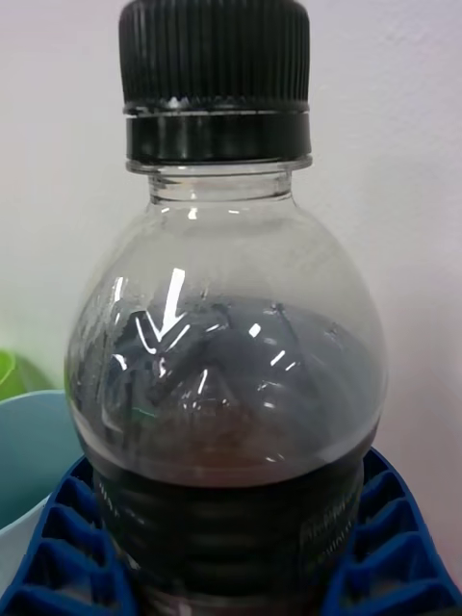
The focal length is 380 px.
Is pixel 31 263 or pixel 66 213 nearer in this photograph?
pixel 66 213

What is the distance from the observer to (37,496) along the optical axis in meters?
0.397

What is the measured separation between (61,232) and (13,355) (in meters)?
0.230

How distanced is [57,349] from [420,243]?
362mm

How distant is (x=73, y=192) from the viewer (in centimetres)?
29.5

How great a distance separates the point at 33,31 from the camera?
249 mm

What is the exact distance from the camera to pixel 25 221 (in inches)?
12.98

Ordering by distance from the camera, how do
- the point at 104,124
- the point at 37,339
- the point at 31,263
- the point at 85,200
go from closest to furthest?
the point at 104,124 < the point at 85,200 < the point at 31,263 < the point at 37,339

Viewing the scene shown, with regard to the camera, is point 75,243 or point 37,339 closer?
point 75,243

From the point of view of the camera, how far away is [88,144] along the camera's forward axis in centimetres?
27.0

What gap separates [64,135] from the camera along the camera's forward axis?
0.274 m

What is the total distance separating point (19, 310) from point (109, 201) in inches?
8.04

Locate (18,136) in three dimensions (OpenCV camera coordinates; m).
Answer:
(-0.160, -0.135, 0.288)

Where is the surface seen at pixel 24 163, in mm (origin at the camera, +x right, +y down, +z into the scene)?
(-161, -118, 298)

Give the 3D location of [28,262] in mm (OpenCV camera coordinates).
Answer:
(-188, -46, 356)

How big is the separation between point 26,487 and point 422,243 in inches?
16.89

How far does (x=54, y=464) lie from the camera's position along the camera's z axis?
0.392 m

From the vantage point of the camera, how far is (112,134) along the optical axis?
25.9cm

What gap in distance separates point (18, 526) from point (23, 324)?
0.236 m

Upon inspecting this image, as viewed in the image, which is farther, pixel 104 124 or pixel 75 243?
pixel 75 243

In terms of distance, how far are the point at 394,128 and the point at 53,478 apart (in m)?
0.435

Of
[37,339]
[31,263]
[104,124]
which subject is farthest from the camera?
[37,339]

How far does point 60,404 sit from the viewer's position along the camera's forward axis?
1.218 ft
